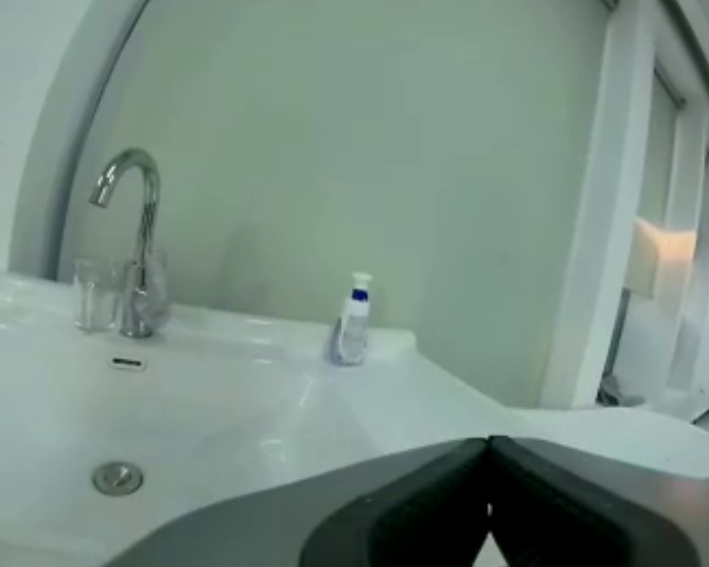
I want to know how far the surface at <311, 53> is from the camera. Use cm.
72.5 cm.
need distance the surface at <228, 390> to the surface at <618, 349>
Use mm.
2181 mm.
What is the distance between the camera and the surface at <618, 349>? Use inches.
64.0 in.
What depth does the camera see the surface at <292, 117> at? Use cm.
73.9 cm.
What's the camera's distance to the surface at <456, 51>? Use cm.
83.5 cm.
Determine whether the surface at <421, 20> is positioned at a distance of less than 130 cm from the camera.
Yep.
